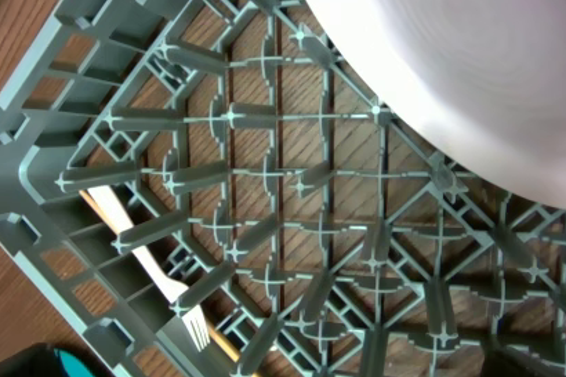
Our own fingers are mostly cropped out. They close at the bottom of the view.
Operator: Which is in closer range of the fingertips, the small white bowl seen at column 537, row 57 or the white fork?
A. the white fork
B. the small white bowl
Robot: B
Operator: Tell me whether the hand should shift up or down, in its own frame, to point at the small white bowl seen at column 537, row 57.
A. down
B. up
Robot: B
